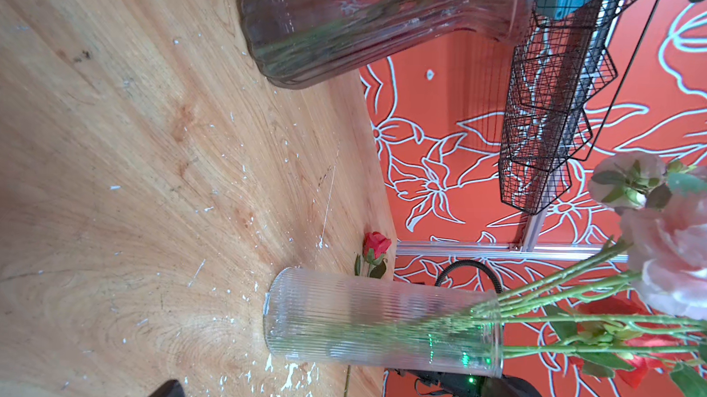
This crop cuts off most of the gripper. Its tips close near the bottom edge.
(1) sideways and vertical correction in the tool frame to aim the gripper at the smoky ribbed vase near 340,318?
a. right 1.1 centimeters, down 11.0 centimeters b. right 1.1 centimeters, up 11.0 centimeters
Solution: a
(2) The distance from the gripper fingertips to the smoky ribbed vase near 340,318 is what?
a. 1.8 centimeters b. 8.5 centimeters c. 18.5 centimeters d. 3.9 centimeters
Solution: c
